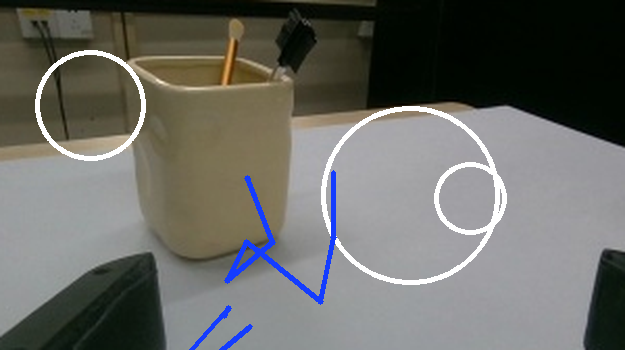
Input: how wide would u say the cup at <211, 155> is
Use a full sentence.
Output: The span of the cup at <211, 155> from edge to edge is 9.3 centimetres.
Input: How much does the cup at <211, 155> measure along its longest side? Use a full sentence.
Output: In the real world, the longest dimension of the cup at <211, 155> is about 13.7 centimetres.
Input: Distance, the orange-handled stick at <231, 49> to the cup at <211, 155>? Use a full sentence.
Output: As the crow flies, the orange-handled stick at <231, 49> to the cup at <211, 155> is 9.9 centimetres.
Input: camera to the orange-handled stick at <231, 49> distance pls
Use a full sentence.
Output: Looking through the camera, the orange-handled stick at <231, 49> is about 30.5 centimetres away.
